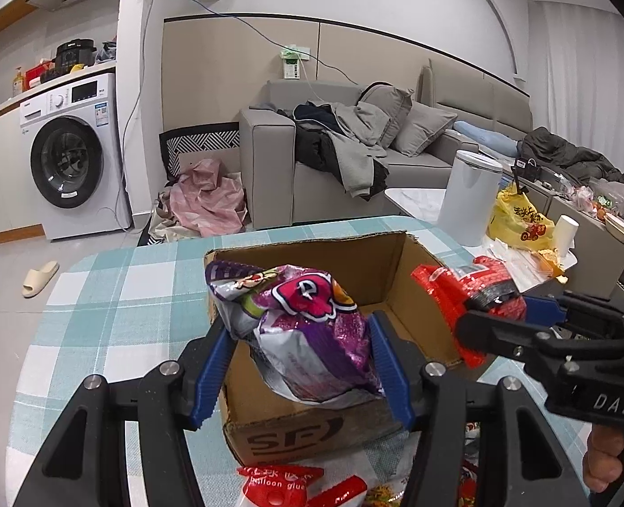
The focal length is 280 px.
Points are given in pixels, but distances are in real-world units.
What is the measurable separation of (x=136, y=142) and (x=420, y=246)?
5.770ft

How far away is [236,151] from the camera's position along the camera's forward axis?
7.189 feet

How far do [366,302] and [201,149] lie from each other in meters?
2.201

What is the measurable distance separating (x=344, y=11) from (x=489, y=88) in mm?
2008

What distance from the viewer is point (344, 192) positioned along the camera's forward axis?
1.567 m

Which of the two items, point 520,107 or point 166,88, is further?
point 520,107

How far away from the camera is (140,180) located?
1.523 m

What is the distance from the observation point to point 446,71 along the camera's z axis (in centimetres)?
215.1

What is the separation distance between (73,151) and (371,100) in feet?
7.194

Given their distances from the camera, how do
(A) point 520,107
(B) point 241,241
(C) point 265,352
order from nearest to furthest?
(C) point 265,352
(B) point 241,241
(A) point 520,107

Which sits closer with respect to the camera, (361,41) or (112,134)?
(112,134)

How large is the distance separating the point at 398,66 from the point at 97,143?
259.9 cm

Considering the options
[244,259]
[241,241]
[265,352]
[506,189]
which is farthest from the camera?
[506,189]

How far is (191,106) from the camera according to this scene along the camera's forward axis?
184.9cm

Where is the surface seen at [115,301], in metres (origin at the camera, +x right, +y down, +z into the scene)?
(-0.334, 0.085, 0.380)

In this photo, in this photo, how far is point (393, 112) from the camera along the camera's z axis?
1.804 m

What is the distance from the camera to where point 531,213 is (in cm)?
85.8

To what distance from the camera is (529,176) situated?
3.896 ft

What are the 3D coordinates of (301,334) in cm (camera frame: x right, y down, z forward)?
(-0.4, 2.8, 9.4)

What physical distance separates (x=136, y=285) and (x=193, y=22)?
7.215ft

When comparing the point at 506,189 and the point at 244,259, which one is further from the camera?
the point at 506,189

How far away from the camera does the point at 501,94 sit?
8.132ft

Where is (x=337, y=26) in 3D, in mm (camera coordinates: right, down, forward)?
(239, -1941, 1772)
